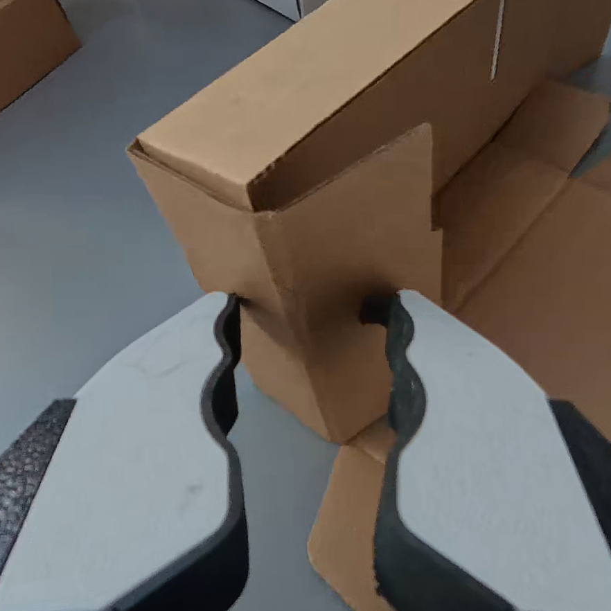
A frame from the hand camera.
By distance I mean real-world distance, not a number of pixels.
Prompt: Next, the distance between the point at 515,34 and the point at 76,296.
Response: Looks like 20.0 centimetres.

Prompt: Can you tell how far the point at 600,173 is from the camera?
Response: Looks like 23.1 centimetres.

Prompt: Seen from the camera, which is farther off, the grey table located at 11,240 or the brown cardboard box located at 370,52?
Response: My answer is the grey table.

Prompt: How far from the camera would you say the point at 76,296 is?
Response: It's 24.2 centimetres away.

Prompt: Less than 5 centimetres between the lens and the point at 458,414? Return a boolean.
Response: False

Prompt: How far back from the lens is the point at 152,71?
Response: Its depth is about 33.4 centimetres.

